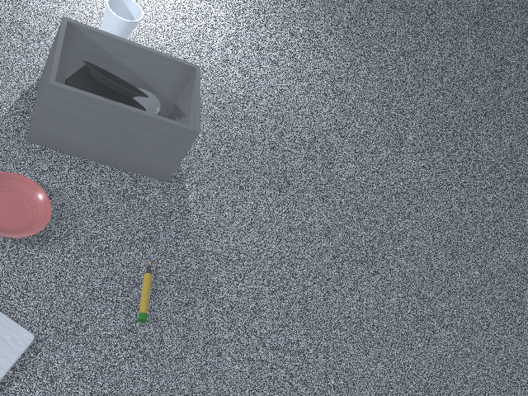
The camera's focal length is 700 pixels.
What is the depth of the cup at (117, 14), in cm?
158.0
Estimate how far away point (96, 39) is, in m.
1.43
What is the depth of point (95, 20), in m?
1.70
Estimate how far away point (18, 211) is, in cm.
127.3
